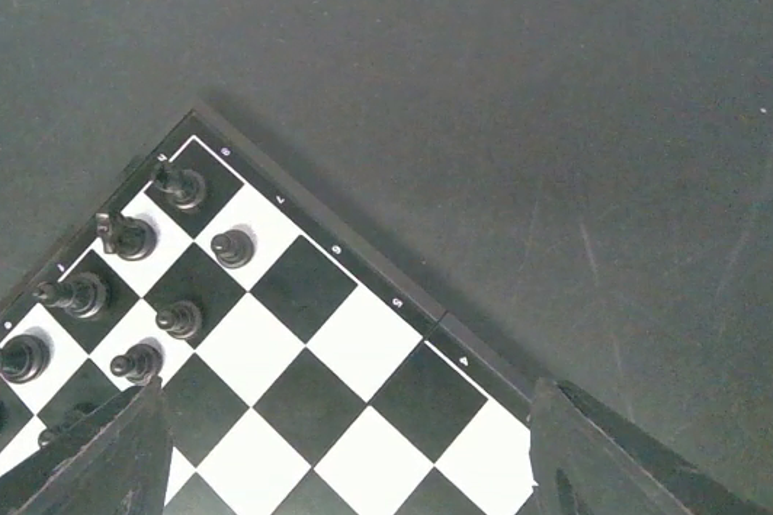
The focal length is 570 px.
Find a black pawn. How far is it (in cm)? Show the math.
Location: (140, 364)
Opposite edges: (123, 377), (156, 348)
Apparent span = √((156 − 123)² + (377 − 348)²) = 44 px
True span ≈ 1.6 cm
Depth = focal length × true span ÷ apparent span = 570 × 1.6 ÷ 44 = 20.7 cm
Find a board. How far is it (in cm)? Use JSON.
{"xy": [343, 431], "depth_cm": 21.3}
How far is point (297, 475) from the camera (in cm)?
21.2
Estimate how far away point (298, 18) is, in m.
0.266
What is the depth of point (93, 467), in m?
0.068
